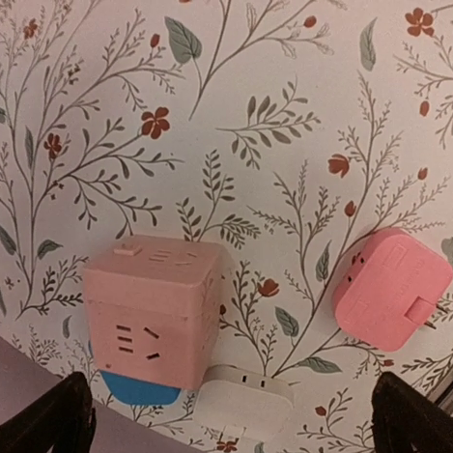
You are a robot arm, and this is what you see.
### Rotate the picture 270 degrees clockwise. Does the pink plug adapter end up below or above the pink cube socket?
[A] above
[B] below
[A]

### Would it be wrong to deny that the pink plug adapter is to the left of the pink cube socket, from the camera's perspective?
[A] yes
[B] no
[B]

